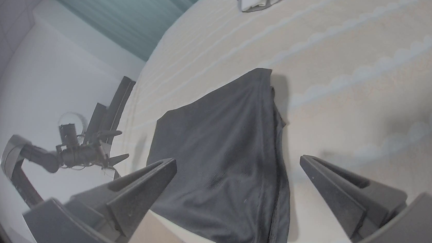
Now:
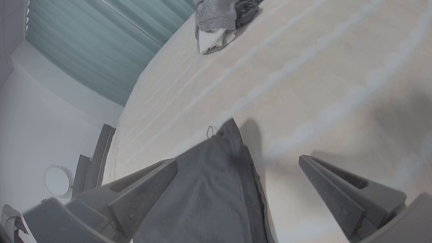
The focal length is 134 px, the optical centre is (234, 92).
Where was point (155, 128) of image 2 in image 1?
[186, 75]
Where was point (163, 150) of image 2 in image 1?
[194, 93]
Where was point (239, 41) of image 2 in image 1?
[283, 4]
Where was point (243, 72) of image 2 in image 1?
[287, 29]
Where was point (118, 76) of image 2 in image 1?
[144, 32]
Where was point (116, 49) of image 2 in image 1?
[144, 4]
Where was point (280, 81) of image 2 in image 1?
[322, 41]
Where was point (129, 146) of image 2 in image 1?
[152, 94]
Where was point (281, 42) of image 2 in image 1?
[326, 10]
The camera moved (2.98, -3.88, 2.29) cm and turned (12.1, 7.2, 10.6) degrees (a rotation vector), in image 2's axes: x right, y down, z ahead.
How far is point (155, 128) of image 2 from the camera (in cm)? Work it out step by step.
Same point in image 1: (186, 75)
Lens distortion: too large to triangulate
Depth by eye ≈ 32.4 cm
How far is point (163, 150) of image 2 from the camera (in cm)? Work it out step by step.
Same point in image 1: (194, 93)
Lens distortion: too large to triangulate
Depth by eye ≈ 24.9 cm
